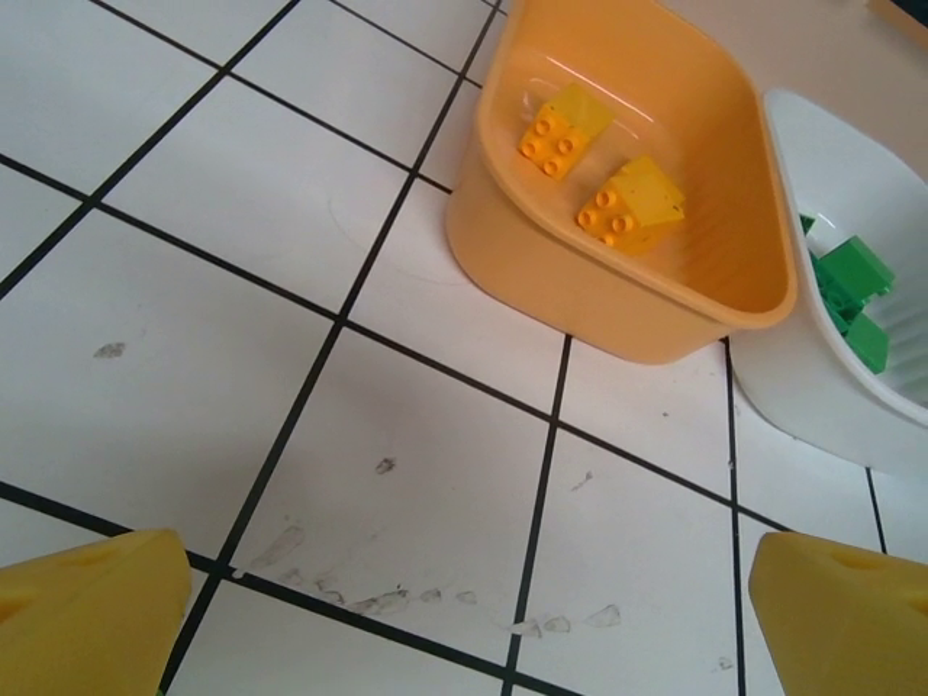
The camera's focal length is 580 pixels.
Prompt: Suppose the arm on whichever side of the frame is closer handles the white tub at (798, 370). Is that the right-side arm?
Response: Yes.

Prompt: Pushing the white tub at (798, 370) from its left side in the image, would it travel toward the edge or the middle of the photo?
Response: The edge.

